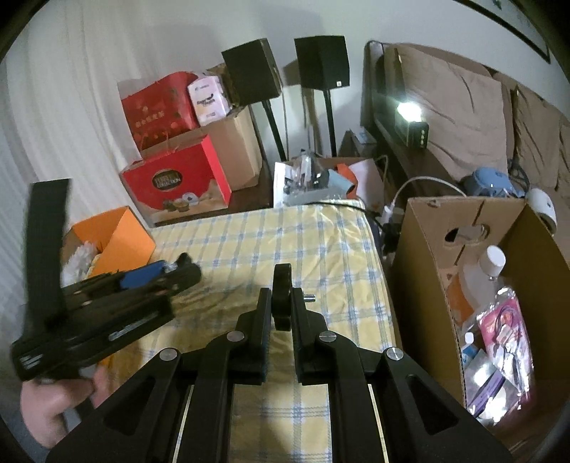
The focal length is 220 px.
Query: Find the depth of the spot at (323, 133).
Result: 98 centimeters
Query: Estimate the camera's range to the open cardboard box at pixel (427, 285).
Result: 17 centimeters
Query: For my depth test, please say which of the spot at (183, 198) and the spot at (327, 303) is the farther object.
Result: the spot at (183, 198)
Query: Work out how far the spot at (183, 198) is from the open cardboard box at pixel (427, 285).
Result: 71 centimeters
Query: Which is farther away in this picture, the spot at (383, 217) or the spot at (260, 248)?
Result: the spot at (383, 217)
